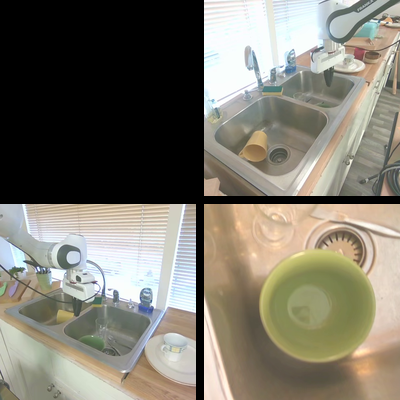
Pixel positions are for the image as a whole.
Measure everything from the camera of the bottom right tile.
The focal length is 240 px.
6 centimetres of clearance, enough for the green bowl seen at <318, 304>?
no
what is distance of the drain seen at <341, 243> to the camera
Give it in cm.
41.7 centimetres
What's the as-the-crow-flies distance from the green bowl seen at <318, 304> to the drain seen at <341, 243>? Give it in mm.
112 millimetres
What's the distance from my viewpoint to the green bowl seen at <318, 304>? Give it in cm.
40.7 centimetres
